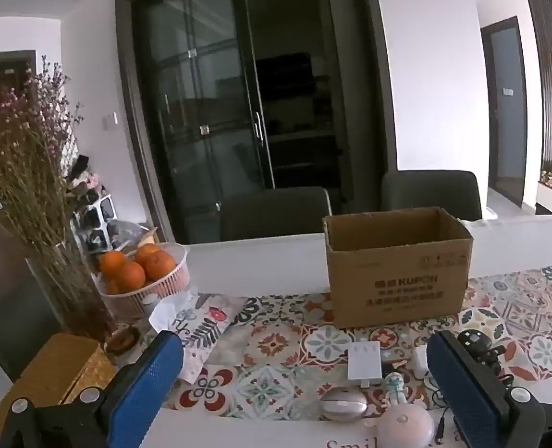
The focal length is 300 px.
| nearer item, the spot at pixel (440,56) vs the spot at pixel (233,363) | spot at pixel (233,363) |
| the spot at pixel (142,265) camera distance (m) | 0.62 |
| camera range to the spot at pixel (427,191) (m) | 0.93 |
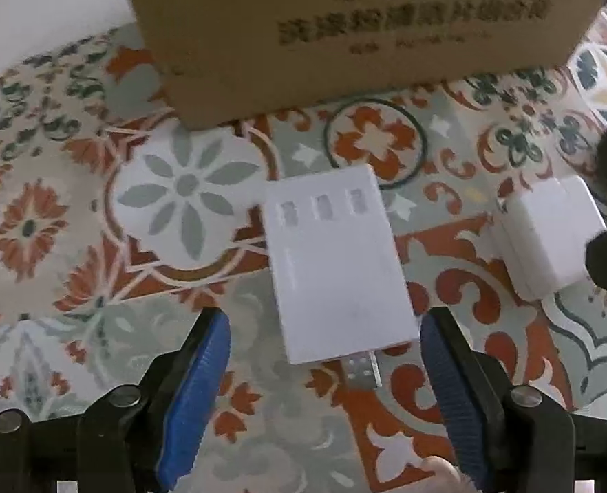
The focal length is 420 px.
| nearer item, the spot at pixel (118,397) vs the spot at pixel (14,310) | spot at pixel (118,397) |
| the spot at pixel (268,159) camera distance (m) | 0.20 |
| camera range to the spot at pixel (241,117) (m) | 0.20 |
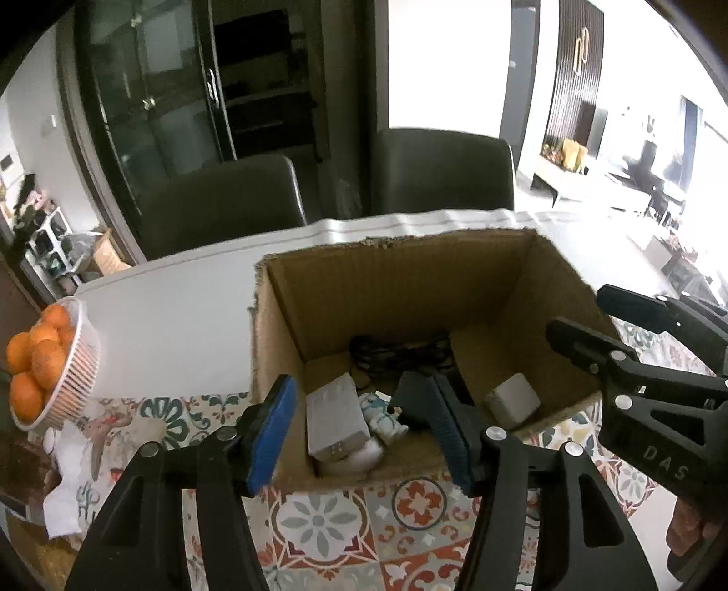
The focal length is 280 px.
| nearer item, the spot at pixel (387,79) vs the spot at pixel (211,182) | spot at pixel (211,182) |
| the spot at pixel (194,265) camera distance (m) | 0.43 |
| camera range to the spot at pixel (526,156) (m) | 2.14 |
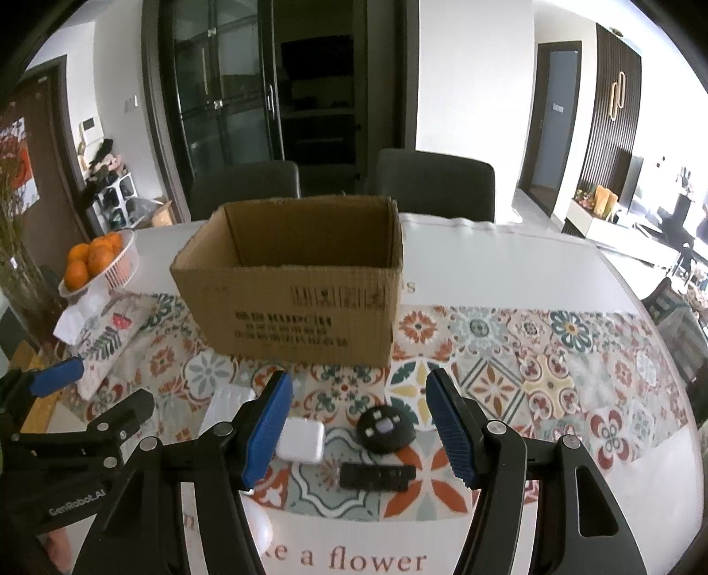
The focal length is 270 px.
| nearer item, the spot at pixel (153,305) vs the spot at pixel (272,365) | spot at pixel (272,365) |
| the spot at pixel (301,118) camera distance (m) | 2.46 |
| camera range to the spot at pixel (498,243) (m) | 0.53 |
